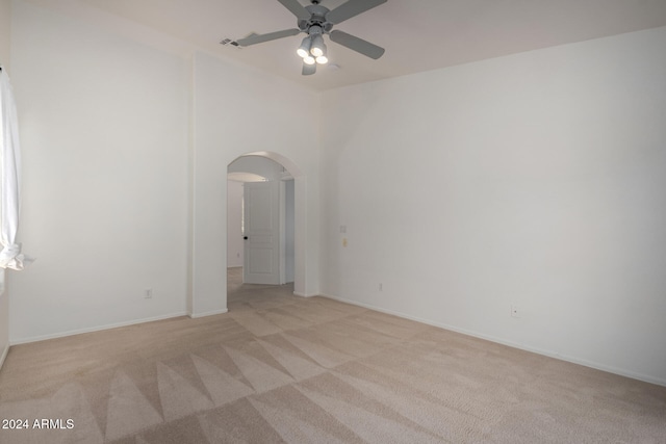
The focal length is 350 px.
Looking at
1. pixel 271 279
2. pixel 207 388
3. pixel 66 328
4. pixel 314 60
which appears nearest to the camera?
pixel 207 388

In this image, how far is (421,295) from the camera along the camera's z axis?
183 inches

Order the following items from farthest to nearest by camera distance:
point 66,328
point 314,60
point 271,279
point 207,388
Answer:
point 271,279
point 66,328
point 314,60
point 207,388

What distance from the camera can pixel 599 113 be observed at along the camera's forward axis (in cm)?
330

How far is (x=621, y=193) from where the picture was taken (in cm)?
319

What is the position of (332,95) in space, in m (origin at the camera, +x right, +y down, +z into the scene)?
(-0.01, -2.08, 5.81)

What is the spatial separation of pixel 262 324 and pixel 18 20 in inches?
162

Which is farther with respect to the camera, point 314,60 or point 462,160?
point 462,160

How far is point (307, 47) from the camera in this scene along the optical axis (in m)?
3.08

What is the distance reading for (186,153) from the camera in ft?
15.6

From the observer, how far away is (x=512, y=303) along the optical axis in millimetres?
3834

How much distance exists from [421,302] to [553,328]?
4.95ft

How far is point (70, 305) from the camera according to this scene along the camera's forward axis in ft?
12.8

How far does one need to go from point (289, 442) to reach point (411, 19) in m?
3.63

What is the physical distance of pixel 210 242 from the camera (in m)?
4.77

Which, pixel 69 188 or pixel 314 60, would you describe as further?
pixel 69 188

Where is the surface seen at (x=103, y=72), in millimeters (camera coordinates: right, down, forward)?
(-2640, -1724, 4078)

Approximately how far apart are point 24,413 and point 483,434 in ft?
9.88

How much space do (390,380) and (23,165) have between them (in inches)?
163

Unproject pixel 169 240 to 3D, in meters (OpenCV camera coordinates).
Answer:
(-2.13, 0.24, 4.60)

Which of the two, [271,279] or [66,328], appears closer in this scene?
[66,328]

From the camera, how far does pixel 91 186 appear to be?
401 cm

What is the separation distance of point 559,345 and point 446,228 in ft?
5.47
